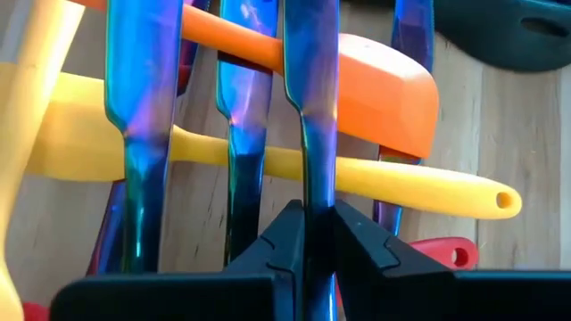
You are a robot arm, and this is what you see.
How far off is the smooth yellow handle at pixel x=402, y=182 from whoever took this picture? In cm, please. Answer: 11.0 cm
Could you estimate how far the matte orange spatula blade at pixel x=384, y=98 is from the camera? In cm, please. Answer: 10.8 cm
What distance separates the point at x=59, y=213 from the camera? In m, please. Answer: 0.119 m
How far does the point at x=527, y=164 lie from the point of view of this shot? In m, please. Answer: 0.143 m
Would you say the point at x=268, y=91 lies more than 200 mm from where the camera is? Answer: nope
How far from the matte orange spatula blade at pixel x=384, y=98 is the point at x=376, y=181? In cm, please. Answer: 3.1 cm
